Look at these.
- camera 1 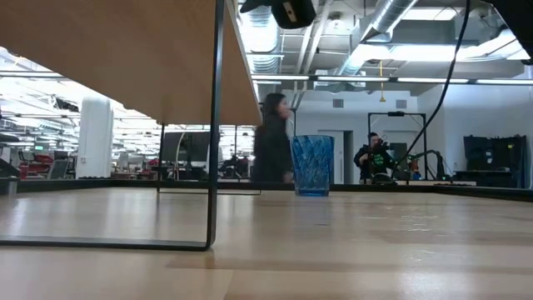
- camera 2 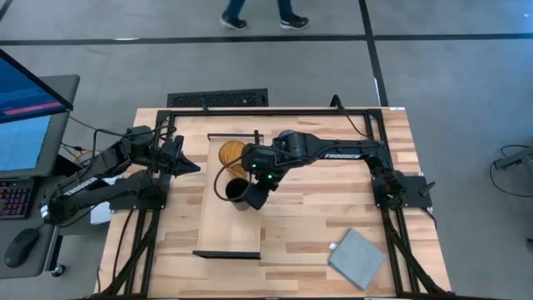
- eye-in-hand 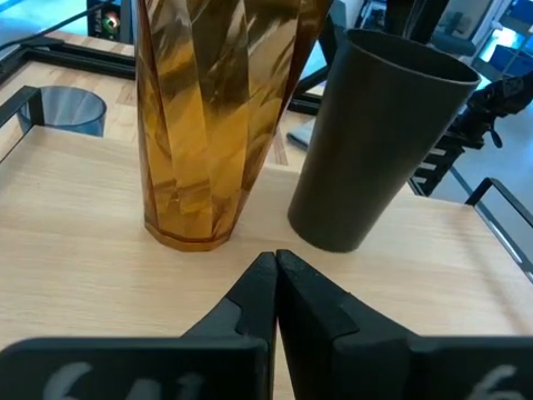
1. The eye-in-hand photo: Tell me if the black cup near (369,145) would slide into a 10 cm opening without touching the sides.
Yes.
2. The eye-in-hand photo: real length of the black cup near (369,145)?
Best guess, 14.5 cm.
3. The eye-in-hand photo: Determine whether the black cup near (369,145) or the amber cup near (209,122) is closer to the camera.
The amber cup is closer to the camera.
